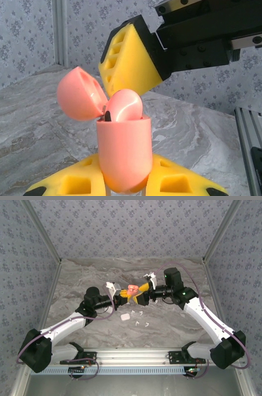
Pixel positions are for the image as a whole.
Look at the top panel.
What's the lid at (78,94)'s width?
0.7 inches.
How far does the coral case at (125,144) lie from the point of view of this shot?
(A) 2.6 inches (B) 1.3 inches
A
distance the lid at (78,94) and the coral case at (125,144)
(A) 0.2 inches (B) 0.1 inches (C) 0.5 inches (D) 0.9 inches
D
Tell me the distance from the camera to the lid at (78,94).
(A) 1.0 inches (B) 1.6 inches (C) 2.7 inches (D) 0.6 inches
C
